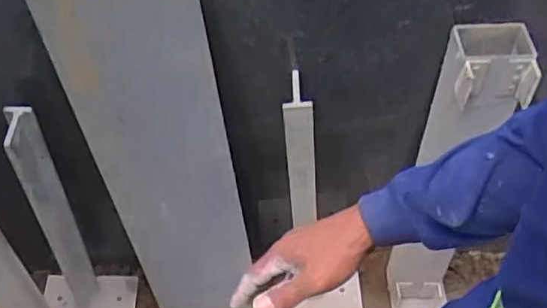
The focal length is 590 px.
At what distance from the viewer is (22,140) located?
3.309 ft

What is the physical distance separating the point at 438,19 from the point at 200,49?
1.292 ft

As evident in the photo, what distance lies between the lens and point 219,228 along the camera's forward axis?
1269 mm

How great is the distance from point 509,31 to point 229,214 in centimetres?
62.4

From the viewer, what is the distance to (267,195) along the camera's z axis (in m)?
1.73

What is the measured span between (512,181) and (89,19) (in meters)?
0.66

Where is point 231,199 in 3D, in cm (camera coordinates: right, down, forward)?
(-8.9, 9.5, 121.0)

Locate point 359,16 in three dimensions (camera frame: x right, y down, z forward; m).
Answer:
(0.135, -0.220, 0.978)

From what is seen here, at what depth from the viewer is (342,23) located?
0.99m

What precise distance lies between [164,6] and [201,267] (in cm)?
66.2

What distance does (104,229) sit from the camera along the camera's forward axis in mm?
1470

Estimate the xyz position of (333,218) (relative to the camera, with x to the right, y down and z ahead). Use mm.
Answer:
(59, 66, 593)

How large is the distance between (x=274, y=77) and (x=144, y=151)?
27.8 cm

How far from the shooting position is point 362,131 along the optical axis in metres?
1.21

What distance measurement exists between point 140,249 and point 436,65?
72.6 cm

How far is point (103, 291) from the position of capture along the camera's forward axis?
152.8 centimetres

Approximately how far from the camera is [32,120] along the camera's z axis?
41.05 inches

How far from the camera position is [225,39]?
0.98 meters
